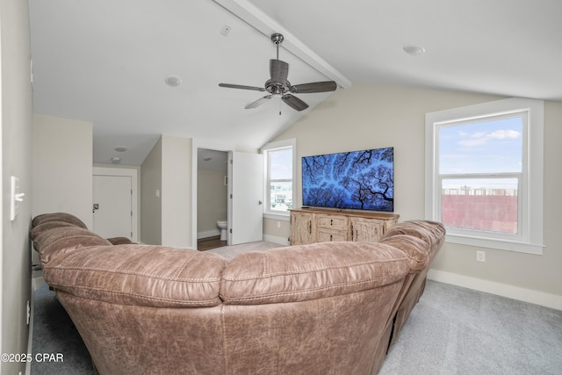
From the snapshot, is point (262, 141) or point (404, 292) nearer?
point (404, 292)

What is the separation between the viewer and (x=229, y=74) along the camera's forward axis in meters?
3.36

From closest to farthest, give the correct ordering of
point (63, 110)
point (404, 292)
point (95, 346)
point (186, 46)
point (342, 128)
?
point (95, 346), point (404, 292), point (186, 46), point (63, 110), point (342, 128)

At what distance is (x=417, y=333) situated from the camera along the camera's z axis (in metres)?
2.11

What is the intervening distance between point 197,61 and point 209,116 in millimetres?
1193

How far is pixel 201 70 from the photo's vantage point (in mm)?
3201

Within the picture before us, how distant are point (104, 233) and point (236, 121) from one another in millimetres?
3277

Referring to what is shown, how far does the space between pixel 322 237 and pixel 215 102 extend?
279 centimetres

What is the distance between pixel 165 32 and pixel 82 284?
268cm

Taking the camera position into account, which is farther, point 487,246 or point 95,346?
point 487,246

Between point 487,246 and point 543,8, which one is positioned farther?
point 487,246

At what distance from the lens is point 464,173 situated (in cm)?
320

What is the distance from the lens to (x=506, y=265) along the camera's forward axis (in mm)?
2863

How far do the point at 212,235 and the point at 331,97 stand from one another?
427cm

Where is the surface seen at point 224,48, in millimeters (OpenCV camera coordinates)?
(-675, -1654, 2924)

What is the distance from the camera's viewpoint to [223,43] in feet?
9.32

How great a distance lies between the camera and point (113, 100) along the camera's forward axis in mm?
3359

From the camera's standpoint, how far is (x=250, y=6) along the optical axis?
91.7 inches

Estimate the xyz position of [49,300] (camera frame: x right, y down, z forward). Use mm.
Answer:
(-2463, 1206, 2611)

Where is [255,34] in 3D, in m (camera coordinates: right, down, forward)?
(-0.29, -1.72, 2.76)

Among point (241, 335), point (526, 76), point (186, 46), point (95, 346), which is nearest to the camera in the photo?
point (241, 335)

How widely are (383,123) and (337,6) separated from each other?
2.22m

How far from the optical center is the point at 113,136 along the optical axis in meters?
4.08
